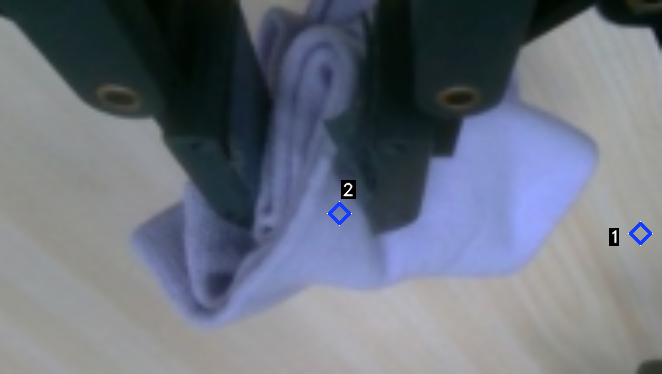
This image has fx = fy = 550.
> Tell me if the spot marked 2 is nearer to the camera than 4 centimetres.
no
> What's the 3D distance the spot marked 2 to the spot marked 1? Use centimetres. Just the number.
14.8
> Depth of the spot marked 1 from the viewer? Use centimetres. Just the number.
18.9
